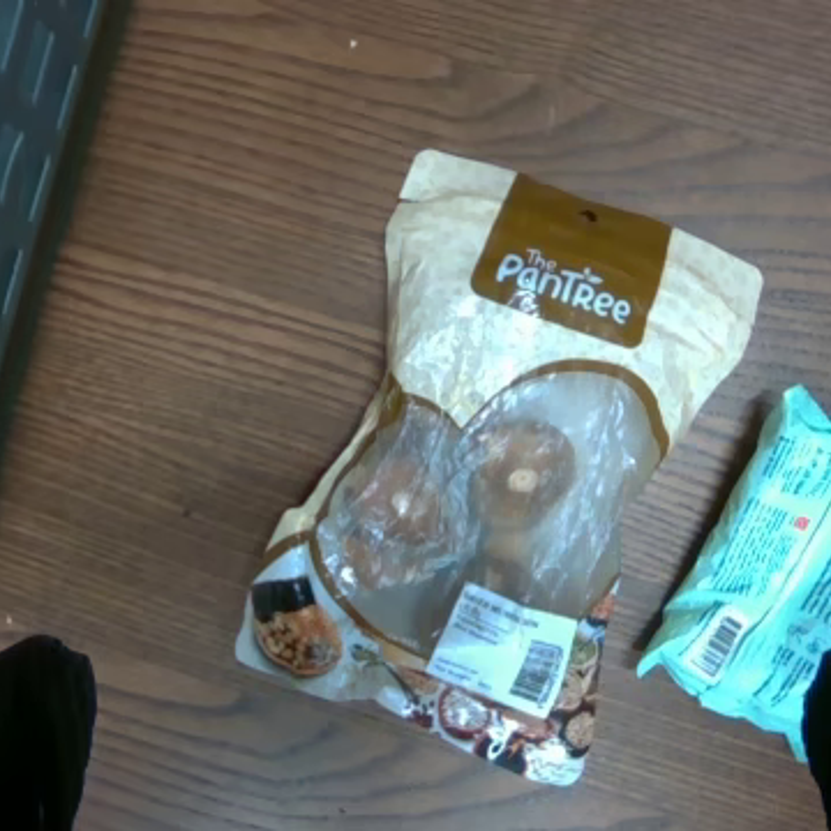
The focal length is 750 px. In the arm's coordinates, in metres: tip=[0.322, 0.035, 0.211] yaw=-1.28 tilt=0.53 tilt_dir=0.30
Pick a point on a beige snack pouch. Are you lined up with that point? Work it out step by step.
Beige snack pouch: at (430, 603)
Spot straight below the gripper: (440, 545)
Offset right in the image: about -0.003 m
Offset up in the image: about -0.021 m
Image right, in the arm's axes = (cos(yaw), sin(yaw)) = (cos(-1.28), sin(-1.28)) = (0.287, -0.958)
Image up, in the arm's axes = (-sin(yaw), cos(yaw)) = (0.958, 0.287)
Move = offset right * image right + offset up * image up = -0.003 * (0.287, -0.958) + (-0.021) * (0.958, 0.287) = (-0.021, -0.003) m
Target = tip + move = (0.322, 0.035) + (-0.021, -0.003) = (0.301, 0.032) m
Distance to move = sqrt((-0.021)^2 + (-0.003)^2) = 0.021 m
Lined up (within 0.02 m)? 0.021 >= 0.02, so no
